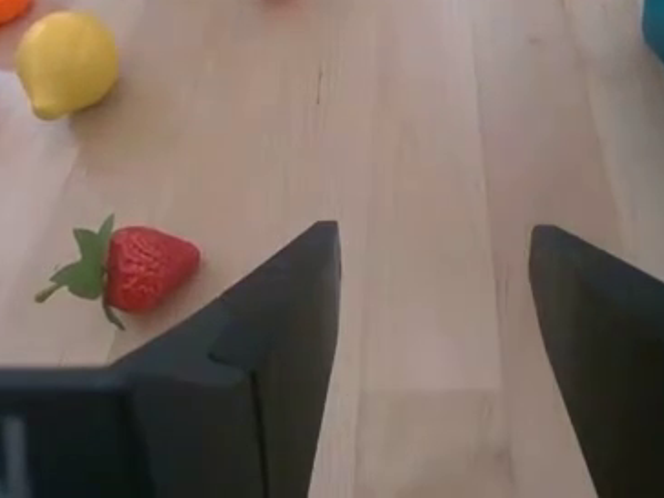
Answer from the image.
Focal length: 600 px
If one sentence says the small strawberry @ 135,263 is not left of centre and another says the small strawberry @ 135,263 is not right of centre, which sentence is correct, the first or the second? the second
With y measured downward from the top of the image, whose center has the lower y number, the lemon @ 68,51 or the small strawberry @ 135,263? the lemon
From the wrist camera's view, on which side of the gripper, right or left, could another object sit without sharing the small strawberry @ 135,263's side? right
